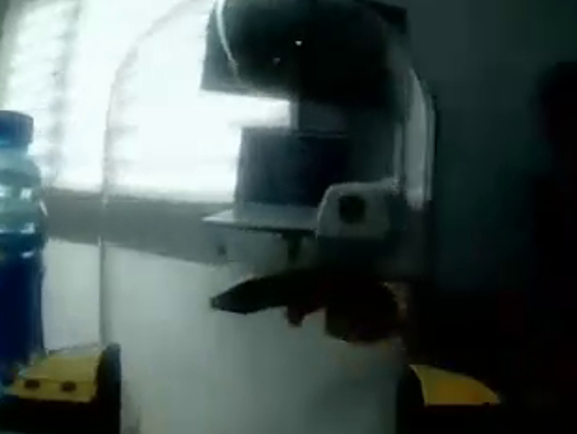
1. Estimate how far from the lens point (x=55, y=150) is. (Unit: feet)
~5 feet
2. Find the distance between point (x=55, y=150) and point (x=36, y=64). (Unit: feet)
~2 feet
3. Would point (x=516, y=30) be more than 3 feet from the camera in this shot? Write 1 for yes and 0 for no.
1
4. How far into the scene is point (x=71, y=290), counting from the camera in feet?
~2 feet
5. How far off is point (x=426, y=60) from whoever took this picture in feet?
~4 feet
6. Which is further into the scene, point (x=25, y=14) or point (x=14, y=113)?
Point (x=25, y=14)
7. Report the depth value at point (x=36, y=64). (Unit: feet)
~6 feet
